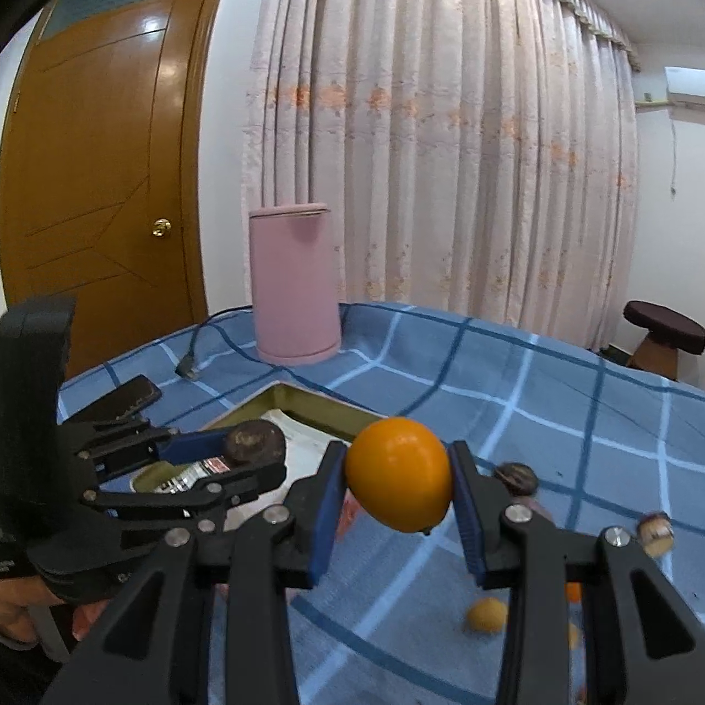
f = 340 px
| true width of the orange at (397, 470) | 3 cm |
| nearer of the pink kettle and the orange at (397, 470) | the orange |
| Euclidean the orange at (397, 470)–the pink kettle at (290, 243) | 39 cm |
